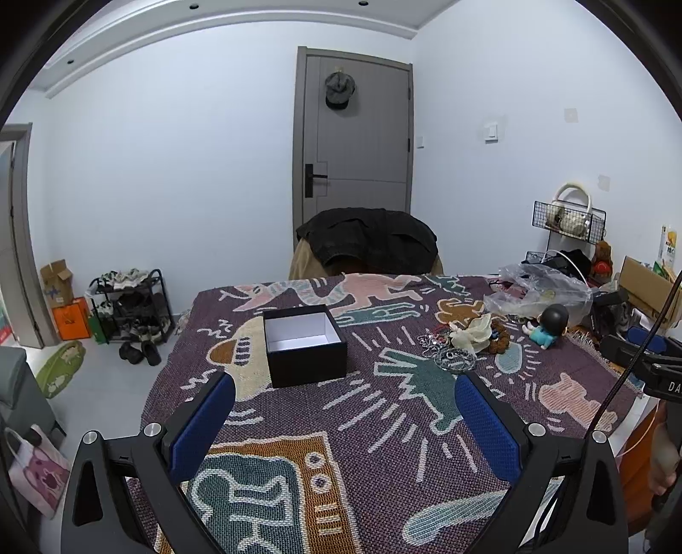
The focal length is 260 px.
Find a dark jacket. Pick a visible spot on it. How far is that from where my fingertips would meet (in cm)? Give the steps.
Where the fingertips would meet: pixel (342, 364), depth ≈ 13.1 cm
Dark jacket: pixel (391, 241), depth ≈ 86.3 cm
Forward = object depth − fingertip depth = 86.3 − 13.1 = 73.2 cm
Right of the fingertips ≈ 16.5 cm
Down from the fingertips ≈ -22.0 cm
Total distance = √(forward² + right² + down²) = √(73.2² + 16.5² + (-22.0)²) = 78.2 cm
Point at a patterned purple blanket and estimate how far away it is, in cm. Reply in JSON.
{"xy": [370, 462], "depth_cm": 22.8}
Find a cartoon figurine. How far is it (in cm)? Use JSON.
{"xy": [553, 320], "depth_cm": 37.0}
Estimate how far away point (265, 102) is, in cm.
134.2
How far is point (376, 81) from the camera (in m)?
1.434
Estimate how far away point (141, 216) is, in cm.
139.1
